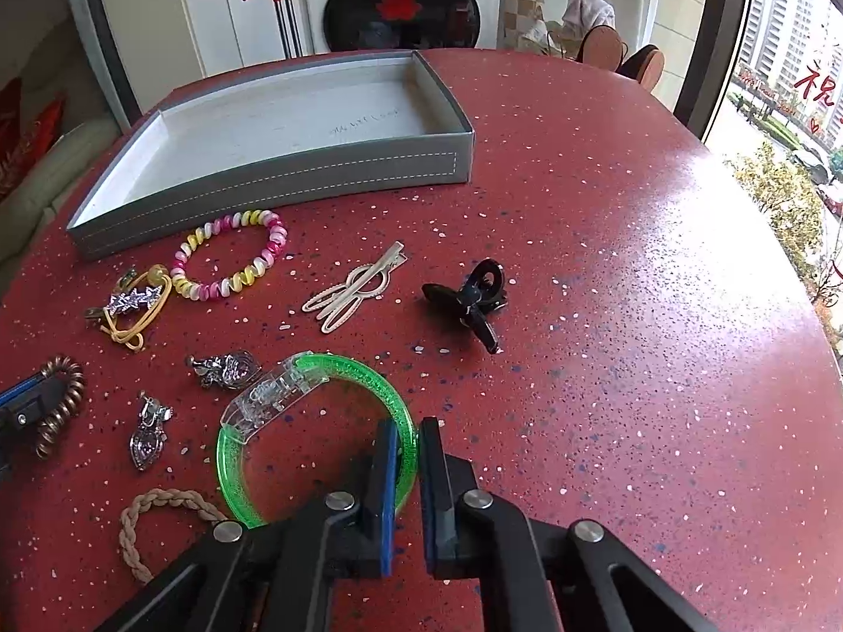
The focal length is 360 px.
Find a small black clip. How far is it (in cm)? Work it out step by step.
Pixel: (480, 294)
Edges: (458, 320), (503, 268)
Apparent size = √((503 − 458)² + (320 − 268)²) = 69 px
Physical size ≈ 2.8 cm
Depth = focal length × physical size / apparent size = 360 × 2.8 / 69 = 14.6 cm
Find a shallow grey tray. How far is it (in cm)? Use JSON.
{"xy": [307, 128], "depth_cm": 25.1}
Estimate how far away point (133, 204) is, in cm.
17.0
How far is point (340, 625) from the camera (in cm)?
9.6
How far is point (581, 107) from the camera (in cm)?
28.6
